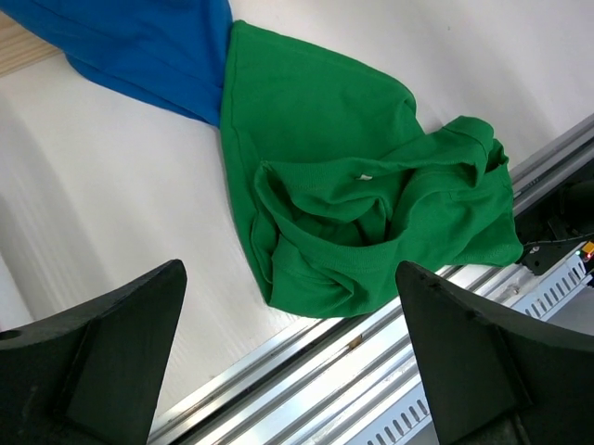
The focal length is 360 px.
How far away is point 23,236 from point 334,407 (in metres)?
0.330

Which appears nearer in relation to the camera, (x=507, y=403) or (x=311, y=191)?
(x=507, y=403)

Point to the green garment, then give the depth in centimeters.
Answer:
(362,213), 33.1 centimeters

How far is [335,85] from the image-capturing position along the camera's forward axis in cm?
39.4

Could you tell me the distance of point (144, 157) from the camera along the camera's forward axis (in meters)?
0.348

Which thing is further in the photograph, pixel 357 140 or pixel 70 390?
pixel 357 140

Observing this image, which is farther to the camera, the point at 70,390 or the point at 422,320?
the point at 422,320

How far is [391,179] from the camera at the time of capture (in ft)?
1.149

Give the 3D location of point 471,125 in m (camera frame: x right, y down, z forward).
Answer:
(0.172, -0.100, 0.356)

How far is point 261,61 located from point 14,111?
0.236 metres

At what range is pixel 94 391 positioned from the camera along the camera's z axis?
0.084m

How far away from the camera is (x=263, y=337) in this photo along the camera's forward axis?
1.149 feet

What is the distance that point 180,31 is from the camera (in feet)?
1.149

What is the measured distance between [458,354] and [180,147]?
32.3 cm

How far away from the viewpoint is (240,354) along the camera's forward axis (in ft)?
1.129

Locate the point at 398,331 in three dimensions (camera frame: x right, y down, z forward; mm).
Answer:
(105, 111, 380)

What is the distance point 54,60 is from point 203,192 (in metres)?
0.188

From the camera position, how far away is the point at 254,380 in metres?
0.345
